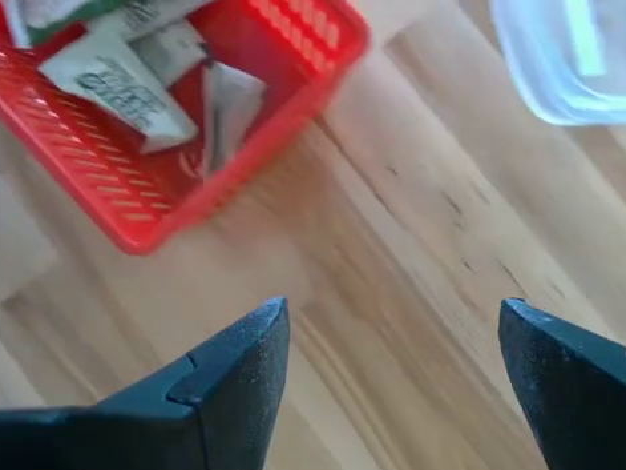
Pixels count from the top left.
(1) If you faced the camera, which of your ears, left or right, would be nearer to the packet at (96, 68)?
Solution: right
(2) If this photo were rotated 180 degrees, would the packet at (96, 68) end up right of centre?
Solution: yes
